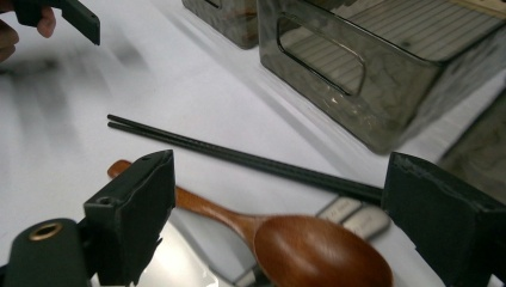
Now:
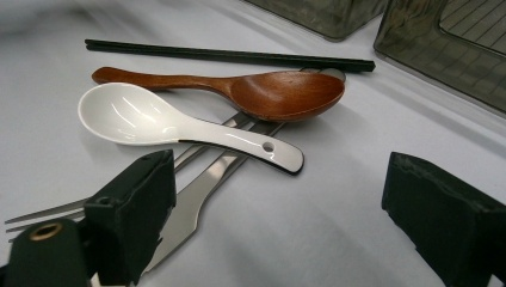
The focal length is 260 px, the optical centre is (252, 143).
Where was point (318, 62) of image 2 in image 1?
[358, 193]
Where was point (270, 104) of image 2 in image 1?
[298, 276]
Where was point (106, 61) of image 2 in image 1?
[126, 146]
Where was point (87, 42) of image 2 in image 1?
[110, 118]
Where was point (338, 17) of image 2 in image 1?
[387, 135]
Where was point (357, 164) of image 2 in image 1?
out of view
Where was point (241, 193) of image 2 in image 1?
out of view
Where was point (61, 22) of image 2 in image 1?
[89, 82]
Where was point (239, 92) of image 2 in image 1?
[262, 242]
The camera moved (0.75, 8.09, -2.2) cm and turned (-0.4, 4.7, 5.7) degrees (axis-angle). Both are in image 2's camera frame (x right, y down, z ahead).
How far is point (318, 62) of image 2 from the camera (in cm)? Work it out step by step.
In image 1: (358, 193)
Lens distortion: small
Without the rotation = (358, 193) rotated by (0.4, -4.7, -5.7) degrees = (338, 180)
Parallax in y = 180 − 62 = 118 px
Pixels from centre = 180 − 143 = 37 px
Depth = (focal length × move down − pixels from centre × move ahead) / parallax = (260 × 8.09 − 37 × (-2.2)) / 118 = (2103.4 − (-81.4)) / 118 = 2184.8 / 118 = 18.5 cm
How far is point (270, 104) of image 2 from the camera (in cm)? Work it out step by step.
In image 1: (298, 276)
Lens distortion: small
Without the rotation = (298, 276) rotated by (0.4, -4.7, -5.7) degrees = (289, 268)
Parallax in y = 268 − 104 = 164 px
Pixels from centre = 268 − 143 = 125 px
Depth = (focal length × move down − pixels from centre × move ahead) / parallax = (260 × 8.09 − 125 × (-2.2)) / 164 = (2103.4 − (-275)) / 164 = 2378.4 / 164 = 14.5 cm
